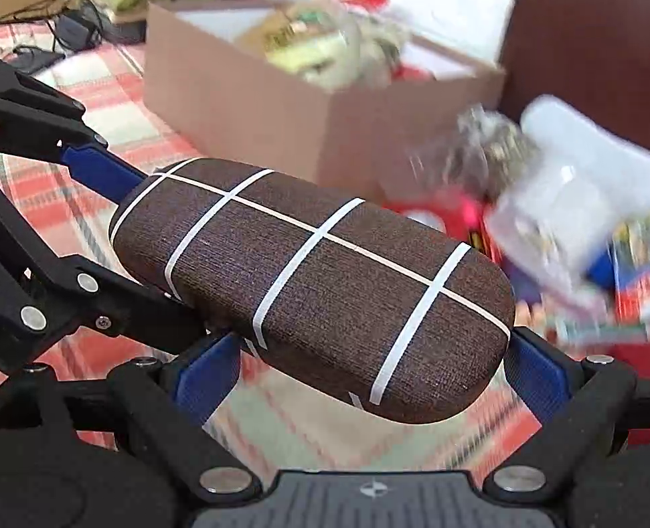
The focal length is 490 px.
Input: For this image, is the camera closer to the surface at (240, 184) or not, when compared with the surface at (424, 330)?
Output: no
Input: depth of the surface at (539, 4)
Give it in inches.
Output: 16.4 inches
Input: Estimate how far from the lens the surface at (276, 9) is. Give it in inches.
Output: 22.8 inches
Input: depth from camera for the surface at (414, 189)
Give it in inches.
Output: 15.6 inches
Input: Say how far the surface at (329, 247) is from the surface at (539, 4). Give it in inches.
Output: 16.9 inches
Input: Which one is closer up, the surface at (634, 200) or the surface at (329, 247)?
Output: the surface at (329, 247)
